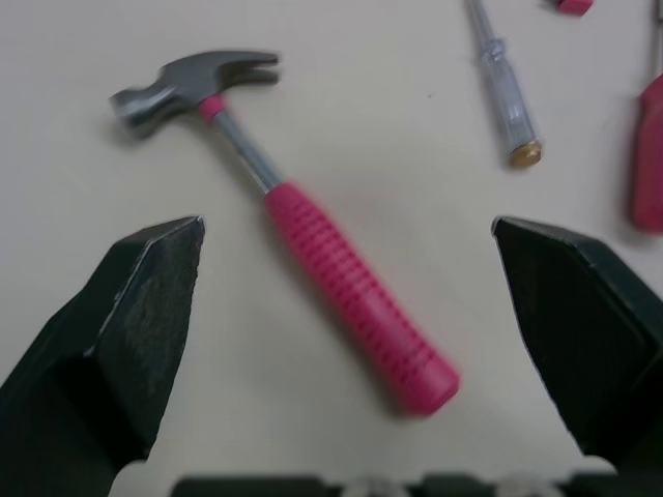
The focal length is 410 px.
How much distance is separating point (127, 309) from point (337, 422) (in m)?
0.083

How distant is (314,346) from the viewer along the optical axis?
13.2 cm

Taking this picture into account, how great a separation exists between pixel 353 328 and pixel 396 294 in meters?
0.019

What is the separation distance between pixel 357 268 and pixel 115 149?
0.107 metres

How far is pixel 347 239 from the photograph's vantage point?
0.145 metres

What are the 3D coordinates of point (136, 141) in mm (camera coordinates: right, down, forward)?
(-78, -42, 161)

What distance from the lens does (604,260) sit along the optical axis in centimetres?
6.6

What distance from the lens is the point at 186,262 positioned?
0.087m

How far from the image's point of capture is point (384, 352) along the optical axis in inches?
5.10

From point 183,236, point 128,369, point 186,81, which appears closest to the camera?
point 128,369

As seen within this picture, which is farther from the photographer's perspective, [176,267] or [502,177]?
[502,177]

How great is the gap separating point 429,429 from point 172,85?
0.162 meters

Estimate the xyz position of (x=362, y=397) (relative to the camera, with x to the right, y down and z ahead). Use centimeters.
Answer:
(1.0, 4.7, 12.7)

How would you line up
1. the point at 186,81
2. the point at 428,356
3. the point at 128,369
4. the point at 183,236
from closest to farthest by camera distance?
the point at 128,369 → the point at 183,236 → the point at 428,356 → the point at 186,81

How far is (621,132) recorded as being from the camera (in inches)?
7.01

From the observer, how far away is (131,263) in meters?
0.065

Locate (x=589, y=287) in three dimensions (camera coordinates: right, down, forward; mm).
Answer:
(42, 7, 65)

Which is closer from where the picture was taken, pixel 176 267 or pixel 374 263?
pixel 176 267

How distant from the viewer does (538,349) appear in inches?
3.13

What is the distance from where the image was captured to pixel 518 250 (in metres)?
0.087

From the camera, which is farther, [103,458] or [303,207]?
[303,207]

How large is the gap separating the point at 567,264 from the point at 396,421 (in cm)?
7.7
